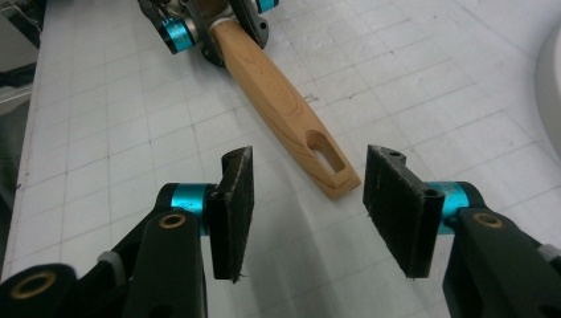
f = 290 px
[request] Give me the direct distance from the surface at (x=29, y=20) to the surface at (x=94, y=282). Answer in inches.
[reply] 68.6 inches.
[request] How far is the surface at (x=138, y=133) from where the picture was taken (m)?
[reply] 0.160 metres.
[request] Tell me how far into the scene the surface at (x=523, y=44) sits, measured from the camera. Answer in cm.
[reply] 15.1 centimetres.
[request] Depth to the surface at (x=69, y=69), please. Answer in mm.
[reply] 198 millimetres.
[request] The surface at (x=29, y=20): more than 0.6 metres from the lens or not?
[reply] Yes.
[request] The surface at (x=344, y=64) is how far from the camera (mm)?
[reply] 163 millimetres.
